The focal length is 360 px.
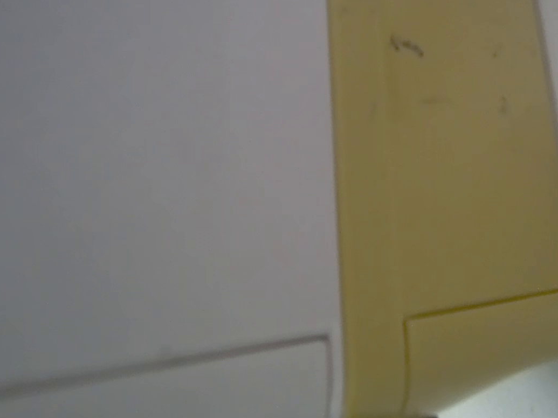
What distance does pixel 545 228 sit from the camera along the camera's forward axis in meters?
0.076

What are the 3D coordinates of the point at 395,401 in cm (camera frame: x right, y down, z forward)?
(1.9, 2.9, 5.7)

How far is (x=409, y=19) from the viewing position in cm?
6.8

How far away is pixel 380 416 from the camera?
0.187 feet

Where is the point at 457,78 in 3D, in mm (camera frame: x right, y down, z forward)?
(39, -27, 72)

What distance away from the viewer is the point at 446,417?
12.0cm

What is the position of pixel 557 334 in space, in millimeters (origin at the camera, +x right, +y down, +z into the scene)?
(66, 29, 74)

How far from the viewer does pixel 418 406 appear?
0.059 meters

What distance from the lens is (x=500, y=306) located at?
67 millimetres

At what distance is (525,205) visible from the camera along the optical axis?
7.4 centimetres

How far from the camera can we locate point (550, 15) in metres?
0.086

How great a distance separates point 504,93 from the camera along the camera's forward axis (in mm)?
77

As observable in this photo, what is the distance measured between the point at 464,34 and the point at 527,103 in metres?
0.025
